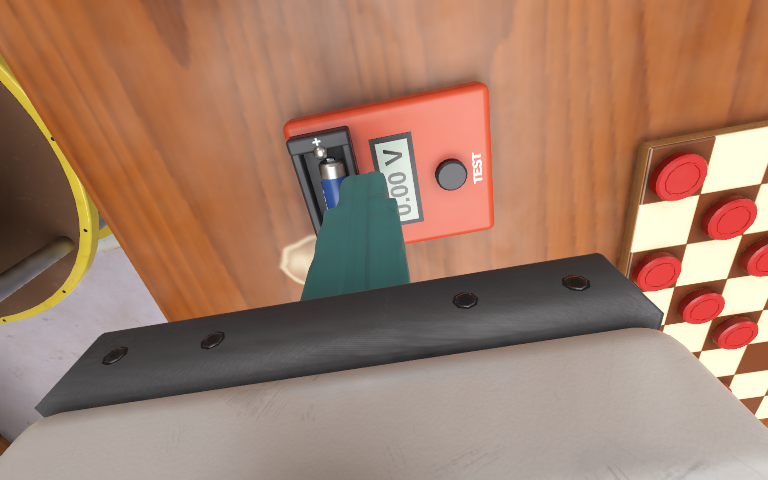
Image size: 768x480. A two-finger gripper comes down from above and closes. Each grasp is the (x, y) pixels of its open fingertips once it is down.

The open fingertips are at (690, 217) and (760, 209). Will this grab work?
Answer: Yes

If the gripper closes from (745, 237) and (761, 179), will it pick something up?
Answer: No

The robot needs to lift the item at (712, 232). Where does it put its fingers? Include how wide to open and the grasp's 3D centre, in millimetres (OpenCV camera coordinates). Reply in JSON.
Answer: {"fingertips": [[694, 248], [756, 180]], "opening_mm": 52, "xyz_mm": [223, -16, 238]}

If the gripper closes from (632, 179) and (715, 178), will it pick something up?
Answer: Yes

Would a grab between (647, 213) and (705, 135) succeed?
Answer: Yes

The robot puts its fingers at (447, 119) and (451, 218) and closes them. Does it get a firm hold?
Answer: Yes

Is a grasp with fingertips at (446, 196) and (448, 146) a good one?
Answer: Yes

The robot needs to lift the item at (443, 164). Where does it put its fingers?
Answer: [[421, 193], [479, 150]]

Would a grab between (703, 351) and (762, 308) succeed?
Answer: Yes

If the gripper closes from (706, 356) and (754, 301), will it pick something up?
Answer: Yes

